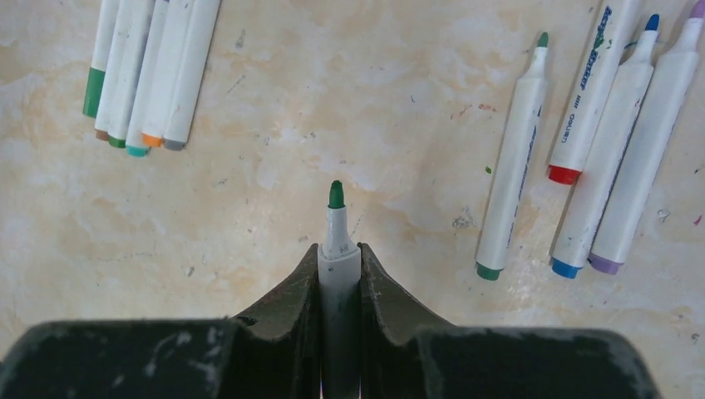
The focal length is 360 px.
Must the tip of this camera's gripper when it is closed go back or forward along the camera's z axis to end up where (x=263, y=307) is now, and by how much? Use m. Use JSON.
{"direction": "back", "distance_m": 0.065}

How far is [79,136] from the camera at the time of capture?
242mm

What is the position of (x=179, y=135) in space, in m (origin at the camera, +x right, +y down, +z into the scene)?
(-0.102, -0.040, 0.212)

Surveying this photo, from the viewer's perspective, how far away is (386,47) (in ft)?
0.58

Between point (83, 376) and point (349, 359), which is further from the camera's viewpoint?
point (349, 359)

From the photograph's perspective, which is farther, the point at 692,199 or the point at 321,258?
the point at 692,199

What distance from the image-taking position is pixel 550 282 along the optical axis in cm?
17.0

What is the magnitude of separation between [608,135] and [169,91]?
0.733 ft

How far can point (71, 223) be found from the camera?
0.839 ft

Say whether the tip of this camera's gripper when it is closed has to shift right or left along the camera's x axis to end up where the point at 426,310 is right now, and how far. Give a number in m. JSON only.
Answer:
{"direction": "right", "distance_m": 0.021}

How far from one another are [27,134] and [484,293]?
325 millimetres

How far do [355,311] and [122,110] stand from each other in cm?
19.6

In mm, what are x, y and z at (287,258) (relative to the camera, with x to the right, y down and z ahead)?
(-38, 33, 208)

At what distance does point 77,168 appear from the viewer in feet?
0.81

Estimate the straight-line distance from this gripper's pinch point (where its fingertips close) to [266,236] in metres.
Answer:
0.08

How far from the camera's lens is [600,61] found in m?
0.14

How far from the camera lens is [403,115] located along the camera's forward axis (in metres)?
0.18

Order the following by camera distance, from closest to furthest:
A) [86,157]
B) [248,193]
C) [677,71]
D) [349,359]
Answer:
[349,359] → [677,71] → [248,193] → [86,157]

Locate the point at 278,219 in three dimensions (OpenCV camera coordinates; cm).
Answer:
(-4.3, 1.0, 20.7)

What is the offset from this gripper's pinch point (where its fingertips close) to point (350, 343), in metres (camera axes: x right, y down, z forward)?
(0.003, 0.022, -0.041)

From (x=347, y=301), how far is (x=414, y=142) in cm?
9.8

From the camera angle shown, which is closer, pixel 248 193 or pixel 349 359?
pixel 349 359

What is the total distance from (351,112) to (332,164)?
0.03 meters

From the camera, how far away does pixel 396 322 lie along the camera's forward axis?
0.241 feet

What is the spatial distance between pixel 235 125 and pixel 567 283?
0.629 ft

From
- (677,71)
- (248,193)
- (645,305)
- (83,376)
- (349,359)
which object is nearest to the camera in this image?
(83,376)

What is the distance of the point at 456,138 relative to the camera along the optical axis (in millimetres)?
173
